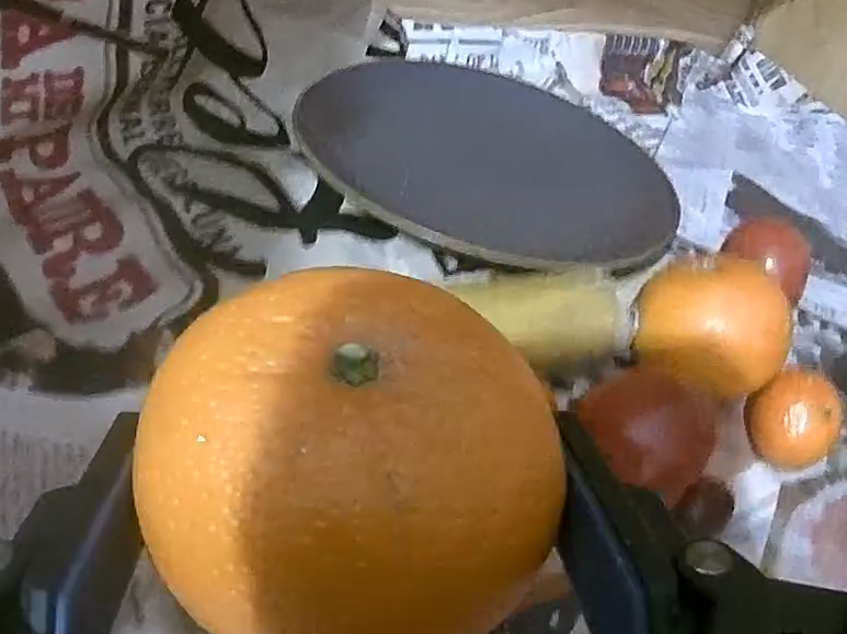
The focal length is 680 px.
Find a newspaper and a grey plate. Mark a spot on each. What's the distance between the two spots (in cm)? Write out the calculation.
Newspaper: at (35, 198), depth ≈ 27.0 cm
Grey plate: at (480, 163), depth ≈ 33.8 cm
Gap across the image ≈ 20.4 cm
Depth gap = 33.8 − 27.0 = 6.8 cm
Distance = √(gap across the image² + depth gap²) = √(20.4² + 6.8²) = 21.5 cm
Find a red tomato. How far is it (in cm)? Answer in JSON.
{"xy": [778, 248], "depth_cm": 26.1}
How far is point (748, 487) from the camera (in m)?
0.196
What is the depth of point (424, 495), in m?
0.080
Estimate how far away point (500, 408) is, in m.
0.090
